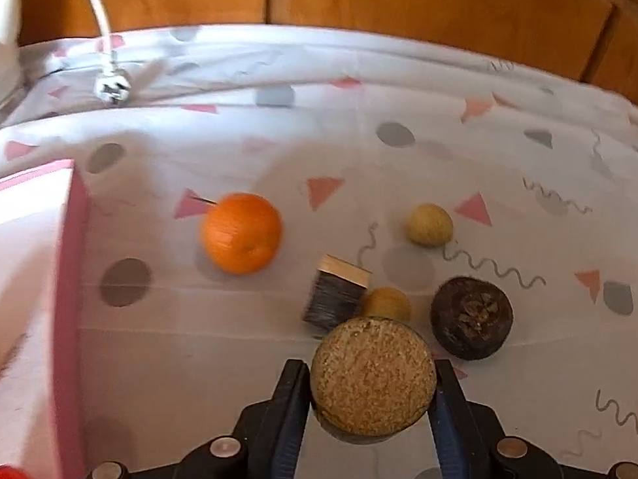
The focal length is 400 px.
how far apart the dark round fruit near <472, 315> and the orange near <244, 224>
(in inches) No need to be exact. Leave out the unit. 5
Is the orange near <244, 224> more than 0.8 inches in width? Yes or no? Yes.
